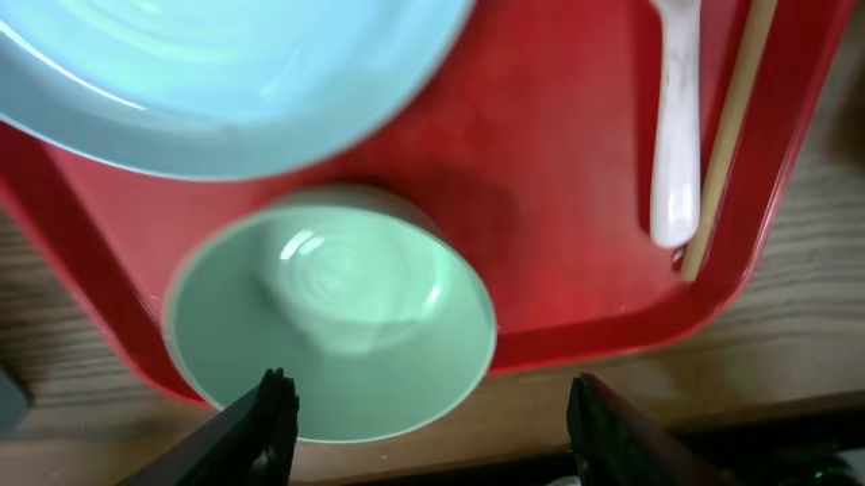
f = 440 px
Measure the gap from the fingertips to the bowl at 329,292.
12.5 centimeters
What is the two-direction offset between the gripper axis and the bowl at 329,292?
4.9 centimeters left, then 4.1 centimeters down
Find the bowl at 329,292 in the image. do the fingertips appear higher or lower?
lower
